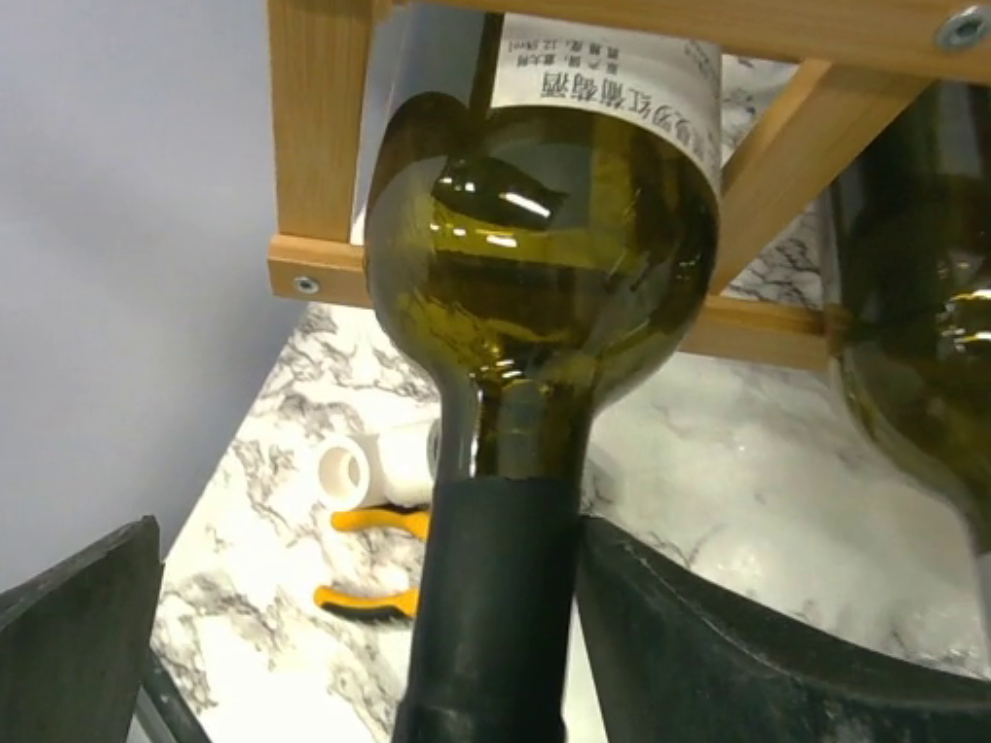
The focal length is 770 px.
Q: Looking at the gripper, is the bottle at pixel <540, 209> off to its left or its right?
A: right
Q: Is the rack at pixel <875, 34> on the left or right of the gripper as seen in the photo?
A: right
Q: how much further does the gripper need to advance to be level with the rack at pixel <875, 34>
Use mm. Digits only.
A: 49
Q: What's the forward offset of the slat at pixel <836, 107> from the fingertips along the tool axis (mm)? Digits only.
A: 59
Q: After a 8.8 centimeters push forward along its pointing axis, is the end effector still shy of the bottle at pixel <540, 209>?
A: no
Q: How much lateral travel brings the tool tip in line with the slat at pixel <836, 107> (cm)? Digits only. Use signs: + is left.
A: -9.1
